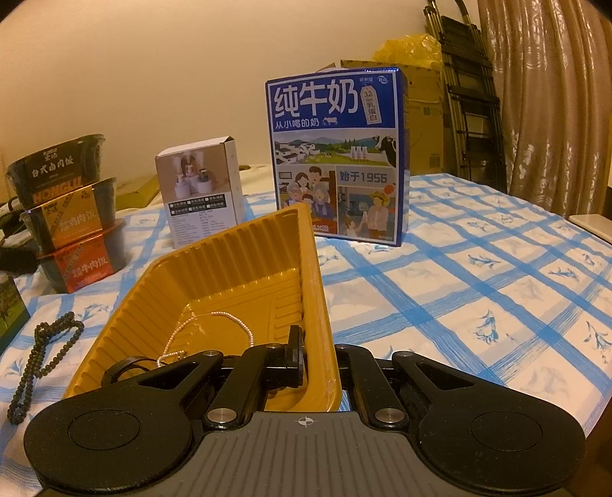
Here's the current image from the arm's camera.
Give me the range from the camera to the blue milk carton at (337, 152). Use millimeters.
It's 421 mm away.
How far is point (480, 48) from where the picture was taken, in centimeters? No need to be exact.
Roughly 115 cm.
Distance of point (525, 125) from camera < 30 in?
no
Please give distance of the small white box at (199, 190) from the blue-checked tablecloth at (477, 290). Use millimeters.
Best guess: 463 mm.
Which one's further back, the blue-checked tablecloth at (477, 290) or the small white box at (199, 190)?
The small white box, by depth.
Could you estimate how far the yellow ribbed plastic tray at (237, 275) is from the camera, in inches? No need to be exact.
Somewhere near 12 in.
